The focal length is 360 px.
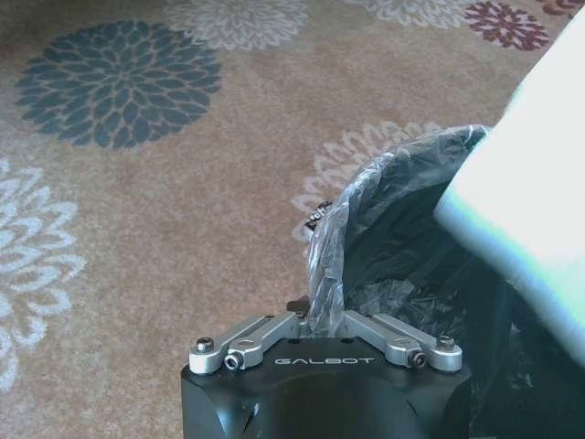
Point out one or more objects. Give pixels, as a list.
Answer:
- crinkled clear liner [331, 265]

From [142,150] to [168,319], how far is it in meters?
0.303

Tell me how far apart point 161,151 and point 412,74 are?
552 mm

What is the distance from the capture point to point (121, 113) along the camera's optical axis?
651 mm

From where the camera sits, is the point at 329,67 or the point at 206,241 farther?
the point at 329,67

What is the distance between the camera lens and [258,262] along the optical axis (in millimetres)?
526

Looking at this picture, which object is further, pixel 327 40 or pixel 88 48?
pixel 327 40

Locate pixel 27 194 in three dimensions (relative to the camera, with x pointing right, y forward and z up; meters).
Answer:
(-0.410, 0.550, 0.047)

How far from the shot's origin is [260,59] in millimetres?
762

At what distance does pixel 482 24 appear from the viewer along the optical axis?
2.994 feet

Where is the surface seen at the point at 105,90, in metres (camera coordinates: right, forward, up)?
(-0.358, 0.679, 0.256)

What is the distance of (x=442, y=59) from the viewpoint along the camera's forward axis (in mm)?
818

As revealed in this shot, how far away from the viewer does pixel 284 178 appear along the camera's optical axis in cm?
60.8

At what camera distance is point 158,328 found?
1.530 ft

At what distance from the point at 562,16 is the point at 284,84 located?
827 mm

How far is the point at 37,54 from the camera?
712 millimetres

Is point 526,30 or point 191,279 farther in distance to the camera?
point 526,30

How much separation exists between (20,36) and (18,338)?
643 millimetres
